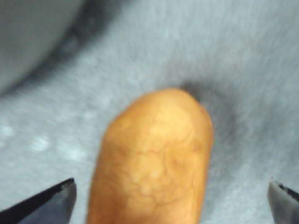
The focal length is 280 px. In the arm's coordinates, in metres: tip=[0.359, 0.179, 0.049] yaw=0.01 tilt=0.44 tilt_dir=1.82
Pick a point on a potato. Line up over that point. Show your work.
Potato: at (150, 182)
Spot straight below the gripper: (177, 185)
Offset right in the picture ≈ -0.009 m
Offset up in the picture ≈ 0.004 m
Picture right, in the arm's axes = (cos(yaw), sin(yaw)) = (cos(0.01), sin(0.01)) = (1.000, 0.010)
Picture up, in the arm's axes = (-sin(yaw), cos(yaw)) = (-0.010, 1.000)
Move = offset right * picture right + offset up * picture up = -0.009 * (1.000, 0.010) + 0.004 * (-0.010, 1.000) = (-0.009, 0.004) m
New position = tip + move = (0.359, 0.179) + (-0.009, 0.004) = (0.350, 0.183) m
Distance to move = sqrt((-0.009)^2 + 0.004^2) = 0.010 m
Lined up before moving (within 0.02 m)? 0.010 < 0.02, so yes
